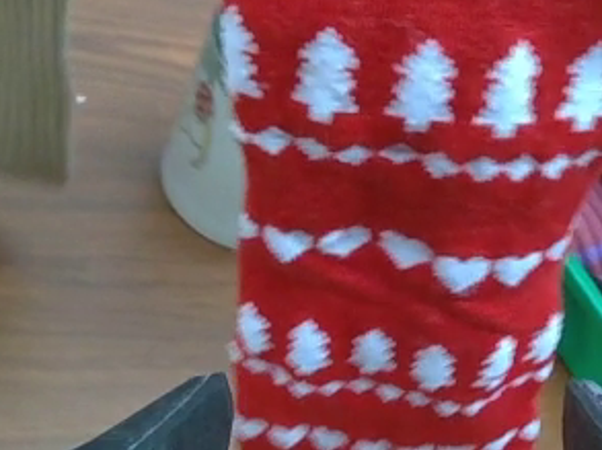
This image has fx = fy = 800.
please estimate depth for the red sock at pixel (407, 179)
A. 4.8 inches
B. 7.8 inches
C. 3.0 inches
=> A
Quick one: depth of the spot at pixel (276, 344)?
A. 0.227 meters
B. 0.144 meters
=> B
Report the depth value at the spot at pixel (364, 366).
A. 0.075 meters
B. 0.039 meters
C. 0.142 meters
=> C
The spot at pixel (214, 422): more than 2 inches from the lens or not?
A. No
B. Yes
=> B
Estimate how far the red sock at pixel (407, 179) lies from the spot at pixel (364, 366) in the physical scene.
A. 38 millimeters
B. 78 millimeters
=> A
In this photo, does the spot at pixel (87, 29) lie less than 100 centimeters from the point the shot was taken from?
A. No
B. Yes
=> B
